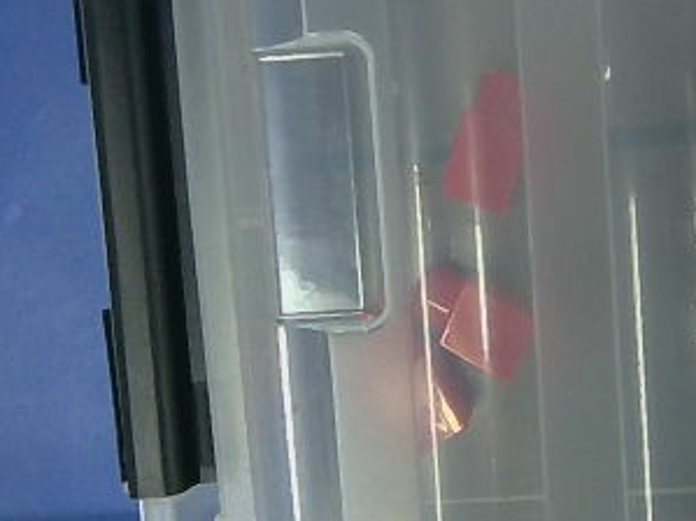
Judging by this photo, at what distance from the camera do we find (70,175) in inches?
19.73

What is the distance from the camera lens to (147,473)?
312 mm

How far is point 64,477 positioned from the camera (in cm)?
51.8

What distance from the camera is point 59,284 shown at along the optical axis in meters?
0.507

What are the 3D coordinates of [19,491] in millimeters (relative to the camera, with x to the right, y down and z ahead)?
(-149, 106, 523)

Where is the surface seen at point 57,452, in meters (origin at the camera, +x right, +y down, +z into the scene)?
(-0.131, 0.088, 0.517)

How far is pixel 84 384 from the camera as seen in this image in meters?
0.510

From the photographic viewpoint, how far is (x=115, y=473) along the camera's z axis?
51.3 cm

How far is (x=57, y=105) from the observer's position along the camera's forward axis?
0.499 metres

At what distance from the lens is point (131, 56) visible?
304mm

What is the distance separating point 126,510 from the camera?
1.684 feet

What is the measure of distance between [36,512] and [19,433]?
0.038 m

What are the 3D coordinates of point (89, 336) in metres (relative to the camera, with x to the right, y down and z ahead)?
(-0.114, 0.034, 0.507)
